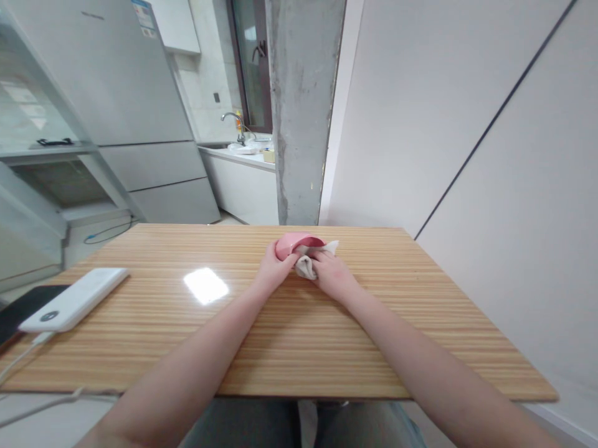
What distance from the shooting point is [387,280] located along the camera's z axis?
419 millimetres

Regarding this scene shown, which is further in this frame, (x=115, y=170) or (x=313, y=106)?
(x=115, y=170)

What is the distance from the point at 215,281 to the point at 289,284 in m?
0.164

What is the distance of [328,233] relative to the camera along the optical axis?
0.556 m

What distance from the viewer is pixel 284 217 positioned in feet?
3.337

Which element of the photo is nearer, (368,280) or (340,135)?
(368,280)

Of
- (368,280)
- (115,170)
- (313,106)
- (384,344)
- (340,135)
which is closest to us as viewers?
(384,344)

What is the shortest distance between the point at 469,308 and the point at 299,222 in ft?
2.273

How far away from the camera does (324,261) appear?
378mm

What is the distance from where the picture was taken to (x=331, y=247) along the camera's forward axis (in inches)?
16.16

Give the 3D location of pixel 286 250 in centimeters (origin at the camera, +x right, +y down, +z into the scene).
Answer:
(-2.5, 6.9, 37.6)

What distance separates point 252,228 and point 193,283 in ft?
0.842

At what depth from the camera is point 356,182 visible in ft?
2.163

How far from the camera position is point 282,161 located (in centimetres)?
78.5

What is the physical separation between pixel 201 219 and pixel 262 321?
1.538 meters

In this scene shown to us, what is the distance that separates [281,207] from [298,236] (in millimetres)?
610

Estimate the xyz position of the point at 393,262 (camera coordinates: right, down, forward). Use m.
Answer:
(0.228, 0.123, 0.469)

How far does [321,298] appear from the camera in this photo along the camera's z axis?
38.4 centimetres

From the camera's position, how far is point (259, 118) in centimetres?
181.3

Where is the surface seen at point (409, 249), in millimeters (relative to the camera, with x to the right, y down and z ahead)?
(292, 88, 514)

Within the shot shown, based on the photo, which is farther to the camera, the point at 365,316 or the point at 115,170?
the point at 115,170

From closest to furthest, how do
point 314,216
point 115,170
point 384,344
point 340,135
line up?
point 384,344, point 340,135, point 314,216, point 115,170

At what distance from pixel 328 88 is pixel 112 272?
784 millimetres
